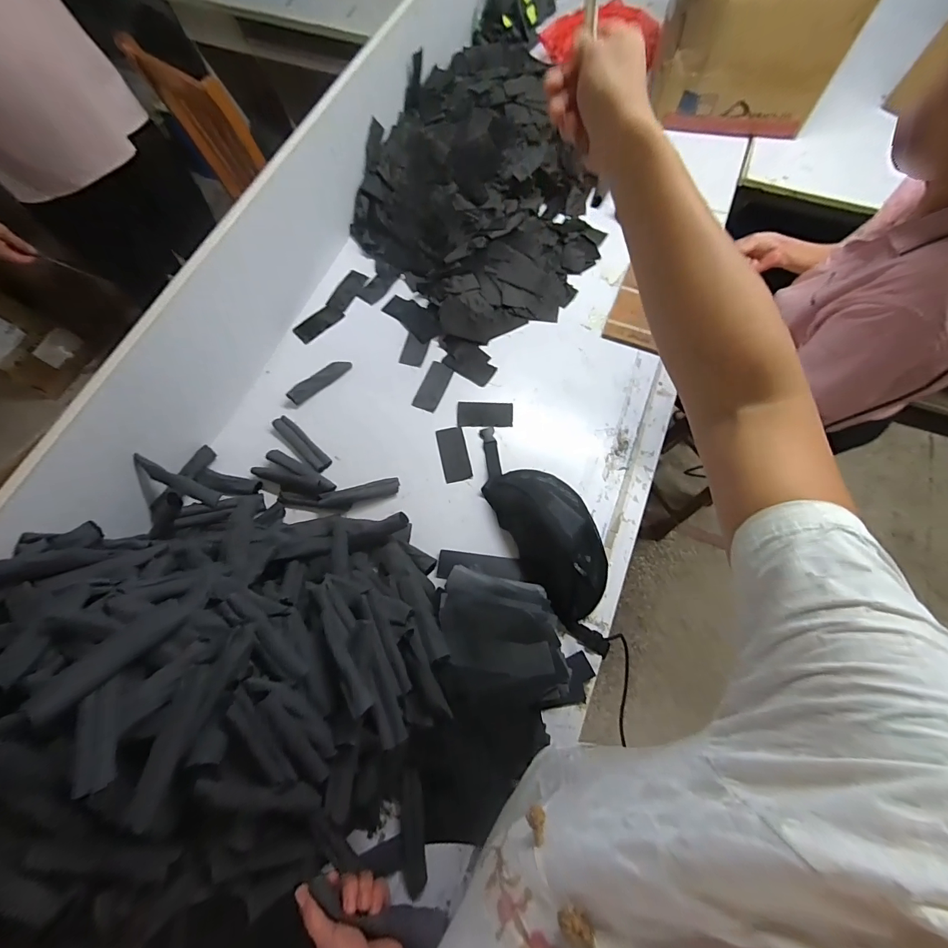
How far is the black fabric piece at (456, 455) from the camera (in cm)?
83.6
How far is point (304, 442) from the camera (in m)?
0.832
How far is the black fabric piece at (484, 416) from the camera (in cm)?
86.4
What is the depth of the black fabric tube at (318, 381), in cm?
88.5
